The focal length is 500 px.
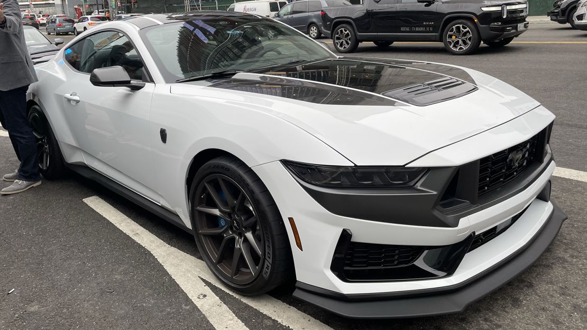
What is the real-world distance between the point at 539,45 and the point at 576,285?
1104 cm

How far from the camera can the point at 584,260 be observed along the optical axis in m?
2.82

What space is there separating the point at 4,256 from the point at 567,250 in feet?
11.8

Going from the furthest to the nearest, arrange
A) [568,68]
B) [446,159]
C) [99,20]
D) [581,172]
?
1. [99,20]
2. [568,68]
3. [581,172]
4. [446,159]

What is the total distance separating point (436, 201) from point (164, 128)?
5.43ft

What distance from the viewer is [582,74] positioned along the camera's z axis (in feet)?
26.9

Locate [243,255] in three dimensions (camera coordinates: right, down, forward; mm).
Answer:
(-263, 478, 2625)

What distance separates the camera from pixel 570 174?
410cm

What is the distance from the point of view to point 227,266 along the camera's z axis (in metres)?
2.81

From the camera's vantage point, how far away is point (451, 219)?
6.83 ft

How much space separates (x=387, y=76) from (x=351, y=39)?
11.0 meters

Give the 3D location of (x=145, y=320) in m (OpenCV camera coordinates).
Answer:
(-0.76, 0.80, 2.57)

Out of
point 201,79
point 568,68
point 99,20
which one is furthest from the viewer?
point 99,20

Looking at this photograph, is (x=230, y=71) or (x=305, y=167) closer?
(x=305, y=167)

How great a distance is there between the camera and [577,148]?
472 cm

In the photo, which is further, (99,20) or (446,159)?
(99,20)

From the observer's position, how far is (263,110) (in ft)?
8.02

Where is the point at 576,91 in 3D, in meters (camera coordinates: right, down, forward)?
(4.01, -1.05, 7.07)

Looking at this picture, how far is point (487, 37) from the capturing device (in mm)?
11164

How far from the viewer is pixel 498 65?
383 inches

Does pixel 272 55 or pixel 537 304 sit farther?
pixel 272 55

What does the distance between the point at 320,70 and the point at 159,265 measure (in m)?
1.62

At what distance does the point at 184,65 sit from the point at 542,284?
2.49 metres
